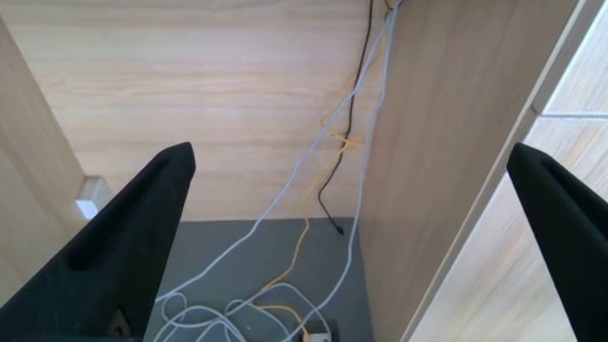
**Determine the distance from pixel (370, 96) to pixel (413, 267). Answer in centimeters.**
40.1 cm

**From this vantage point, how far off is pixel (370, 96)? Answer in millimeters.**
939 mm

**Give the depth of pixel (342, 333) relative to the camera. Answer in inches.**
41.8 in

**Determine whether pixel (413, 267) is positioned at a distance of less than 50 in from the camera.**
yes

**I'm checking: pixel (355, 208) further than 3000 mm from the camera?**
no

